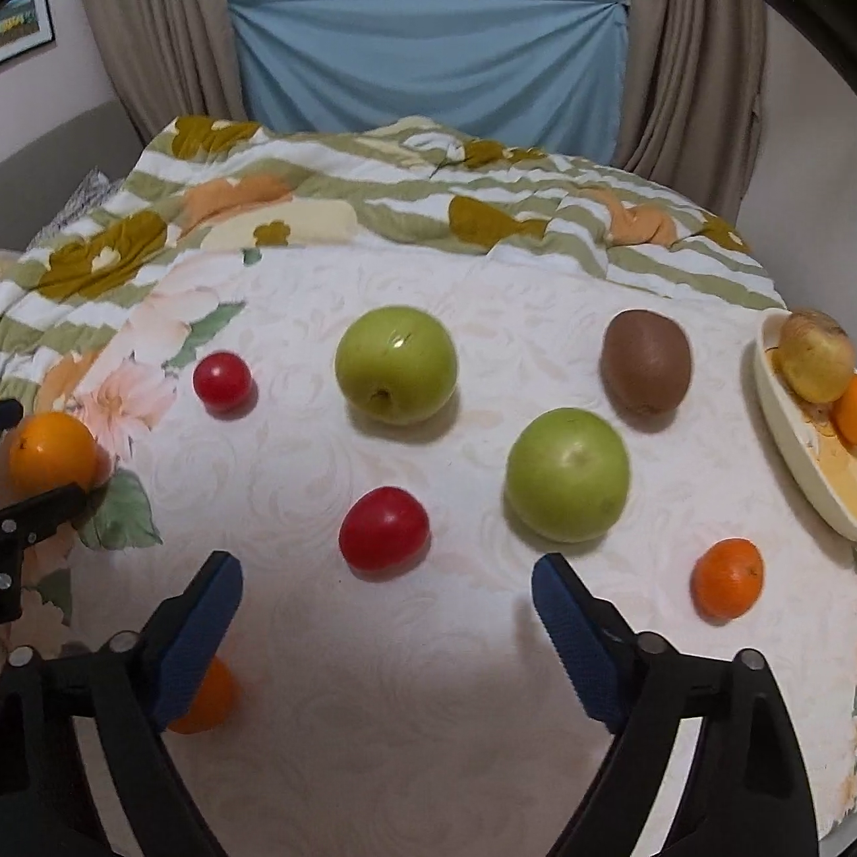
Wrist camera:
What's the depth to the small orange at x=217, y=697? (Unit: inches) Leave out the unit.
4.5

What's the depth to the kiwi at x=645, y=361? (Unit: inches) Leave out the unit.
6.4

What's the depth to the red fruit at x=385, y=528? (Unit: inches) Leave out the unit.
5.6

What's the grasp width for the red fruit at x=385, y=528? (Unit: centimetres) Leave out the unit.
3.4

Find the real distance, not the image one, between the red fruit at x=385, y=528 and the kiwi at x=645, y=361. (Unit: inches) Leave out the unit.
5.7

